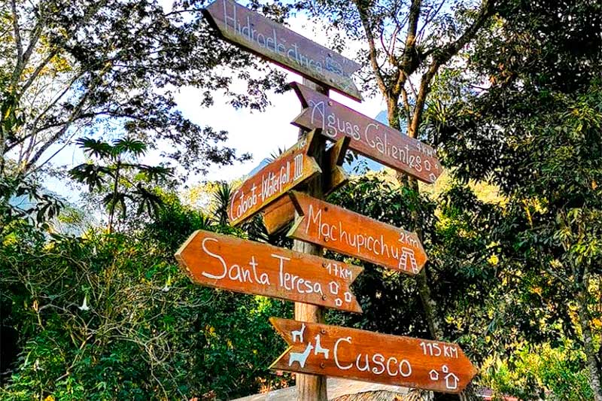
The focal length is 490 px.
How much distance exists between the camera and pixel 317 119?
2.11 metres

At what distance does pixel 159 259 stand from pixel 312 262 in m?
4.29

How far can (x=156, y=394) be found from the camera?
4.36 m

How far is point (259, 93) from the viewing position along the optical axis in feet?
27.5

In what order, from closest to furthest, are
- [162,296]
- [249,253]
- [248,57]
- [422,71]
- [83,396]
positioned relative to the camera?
[249,253] < [83,396] < [162,296] < [422,71] < [248,57]

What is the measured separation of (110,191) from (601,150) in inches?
310

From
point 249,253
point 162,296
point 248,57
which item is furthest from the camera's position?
point 248,57

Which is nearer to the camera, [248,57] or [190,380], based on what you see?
[190,380]

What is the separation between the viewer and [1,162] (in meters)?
4.57

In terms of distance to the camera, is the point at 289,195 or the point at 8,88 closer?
the point at 289,195

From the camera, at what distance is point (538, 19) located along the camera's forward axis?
5590mm

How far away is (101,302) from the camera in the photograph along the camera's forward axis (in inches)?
157

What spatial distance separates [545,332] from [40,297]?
4.93 metres

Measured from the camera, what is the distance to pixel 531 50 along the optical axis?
5898 mm

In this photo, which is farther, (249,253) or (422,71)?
(422,71)

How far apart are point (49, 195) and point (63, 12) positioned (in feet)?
14.3

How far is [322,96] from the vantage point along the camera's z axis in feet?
7.15

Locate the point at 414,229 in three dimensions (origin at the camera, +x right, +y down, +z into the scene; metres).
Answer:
(1.29, 0.33, 5.58)

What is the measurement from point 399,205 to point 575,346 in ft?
8.51

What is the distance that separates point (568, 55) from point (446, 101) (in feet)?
4.67

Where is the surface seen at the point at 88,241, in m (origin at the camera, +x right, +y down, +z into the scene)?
(-1.88, 0.37, 4.34)

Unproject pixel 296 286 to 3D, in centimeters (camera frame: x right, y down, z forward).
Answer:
(-2, 32, 182)

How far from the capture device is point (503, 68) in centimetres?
612
